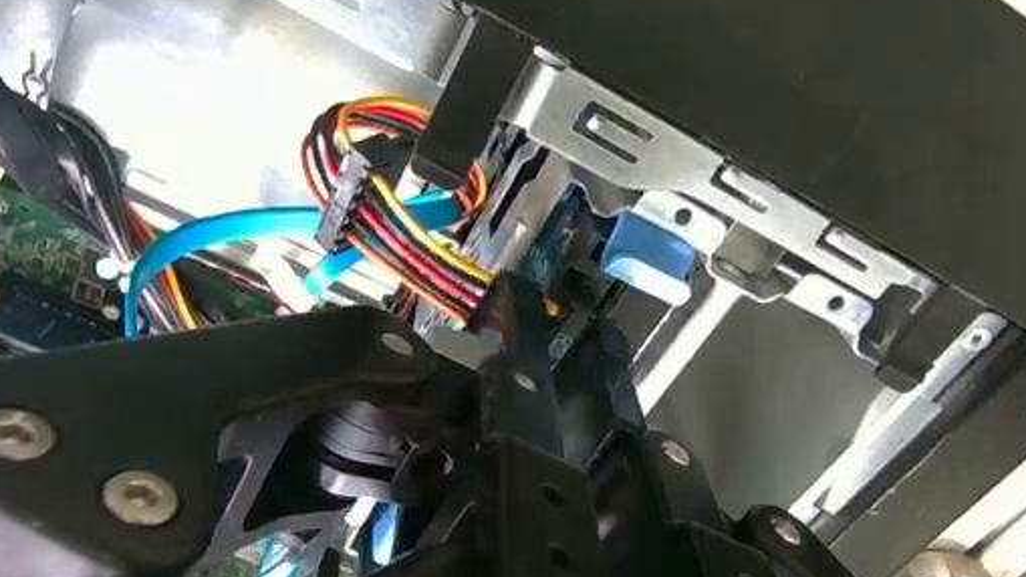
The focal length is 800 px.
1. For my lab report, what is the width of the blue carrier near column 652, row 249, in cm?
1.6 cm
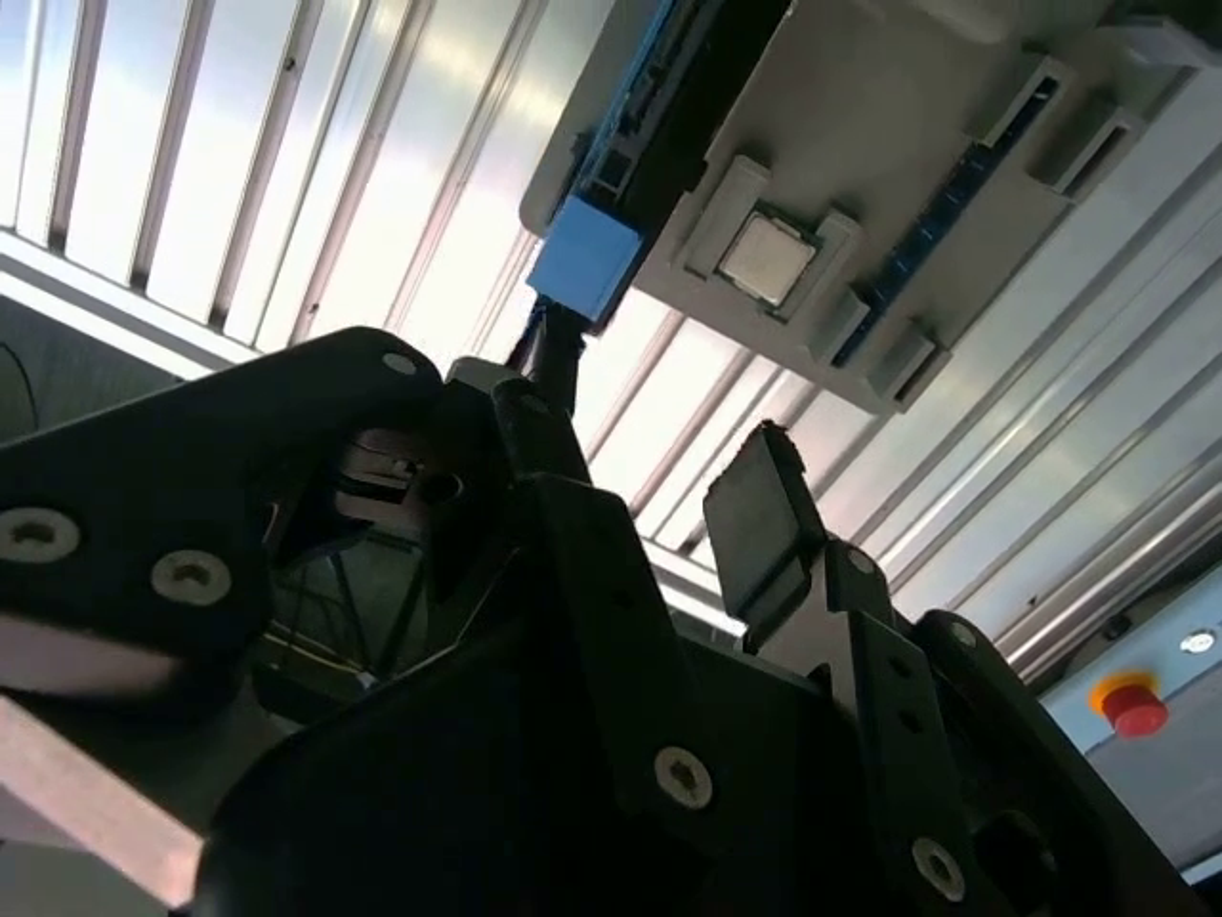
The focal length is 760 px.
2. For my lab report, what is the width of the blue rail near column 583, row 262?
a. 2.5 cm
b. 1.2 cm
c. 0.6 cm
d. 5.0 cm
a
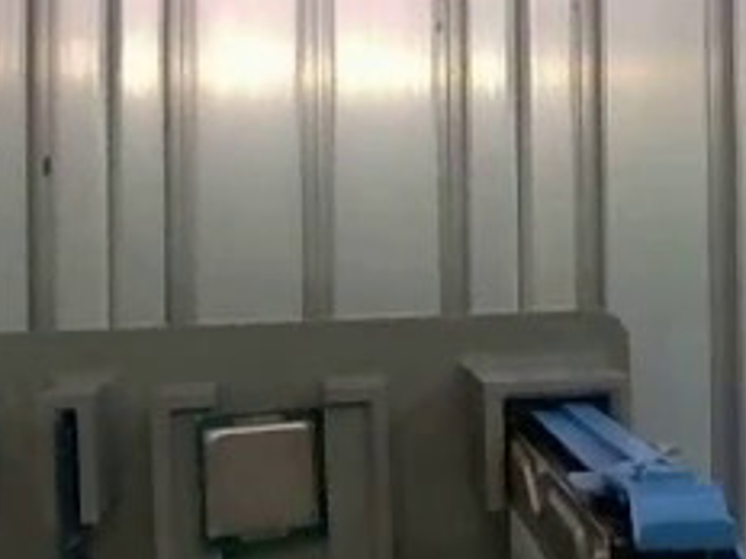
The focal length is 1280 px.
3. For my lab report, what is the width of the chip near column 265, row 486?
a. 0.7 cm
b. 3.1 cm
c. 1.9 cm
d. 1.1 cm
b
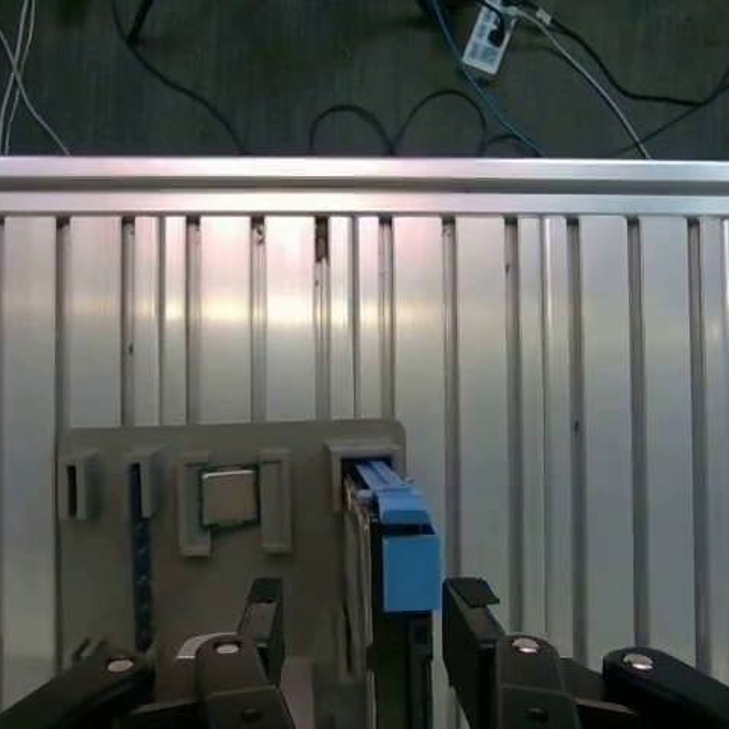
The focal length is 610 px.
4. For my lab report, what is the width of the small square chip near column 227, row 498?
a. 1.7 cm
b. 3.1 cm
b
